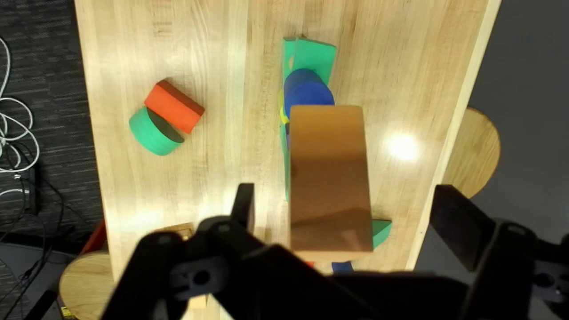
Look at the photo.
Q1. Range to the wedge at 329,178?
A1. 0.157 meters

Q2. Need depth of the surface at 334,125 from the camera.
A2. 0.171 meters

Q3. depth from camera for the surface at 464,31
A3. 0.490 meters

Q4. What's the distance between the wedge at 329,178 and the surface at 334,125?
A4. 0.030 meters

Q5. Estimate depth: the surface at 370,179.
A5. 0.588 meters

Q6. Tell me how far into the scene the surface at 58,99 sits, measured from the camera.
A6. 1.372 meters

Q7. Tell me which of the surface at 506,207 and the surface at 453,242 is more distant from the lens.
A7. the surface at 506,207

